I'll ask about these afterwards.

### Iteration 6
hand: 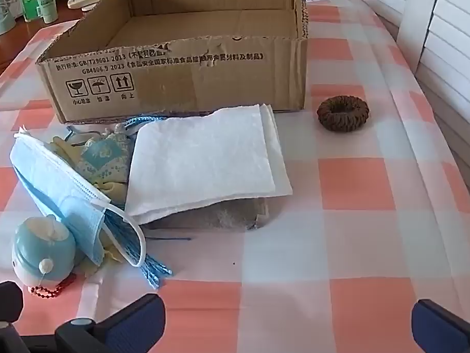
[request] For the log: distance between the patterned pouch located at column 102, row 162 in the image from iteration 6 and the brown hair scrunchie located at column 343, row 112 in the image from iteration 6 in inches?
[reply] In the real scene, the patterned pouch located at column 102, row 162 in the image from iteration 6 and the brown hair scrunchie located at column 343, row 112 in the image from iteration 6 are separated by 8 in, point to point.

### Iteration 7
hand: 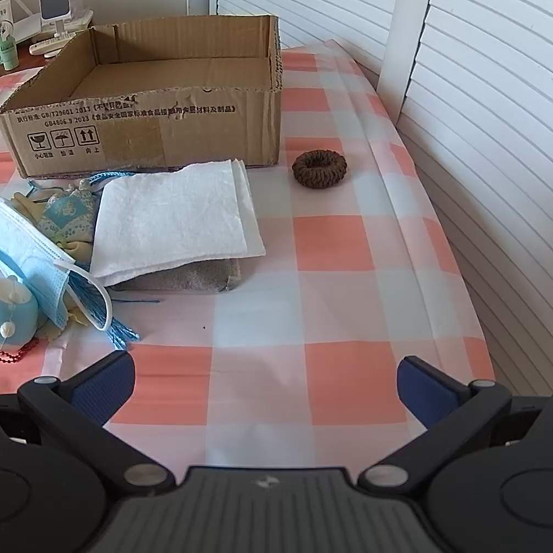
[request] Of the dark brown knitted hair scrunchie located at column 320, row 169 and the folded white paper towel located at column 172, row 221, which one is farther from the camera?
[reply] In terms of distance to the camera, between the folded white paper towel located at column 172, row 221 and the dark brown knitted hair scrunchie located at column 320, row 169 the larger belongs to the dark brown knitted hair scrunchie.
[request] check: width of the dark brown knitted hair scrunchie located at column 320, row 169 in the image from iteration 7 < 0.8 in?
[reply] no
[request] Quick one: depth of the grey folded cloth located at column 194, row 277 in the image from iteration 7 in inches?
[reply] Measured from the camera, the grey folded cloth located at column 194, row 277 in the image from iteration 7 is 11 in away.
